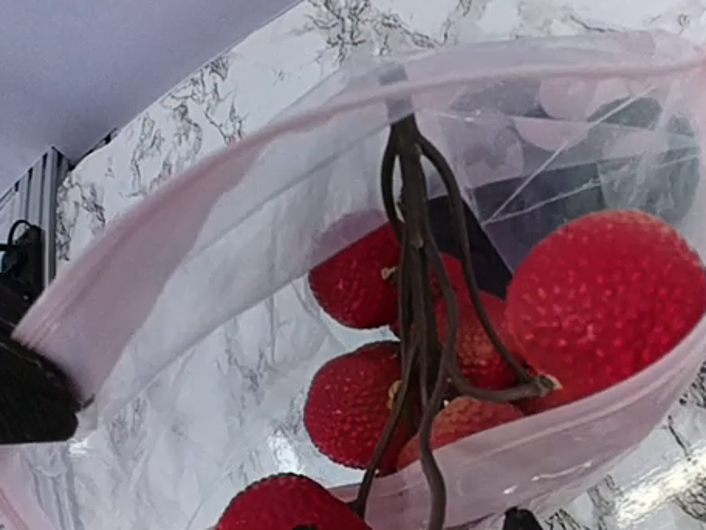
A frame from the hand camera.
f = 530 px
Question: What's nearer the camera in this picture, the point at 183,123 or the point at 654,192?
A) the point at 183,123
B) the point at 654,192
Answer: B) the point at 654,192

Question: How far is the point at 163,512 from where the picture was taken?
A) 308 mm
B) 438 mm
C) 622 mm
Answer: A) 308 mm

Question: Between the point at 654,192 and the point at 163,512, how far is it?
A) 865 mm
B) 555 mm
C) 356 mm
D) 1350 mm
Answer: C) 356 mm

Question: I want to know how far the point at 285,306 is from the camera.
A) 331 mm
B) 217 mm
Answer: A) 331 mm

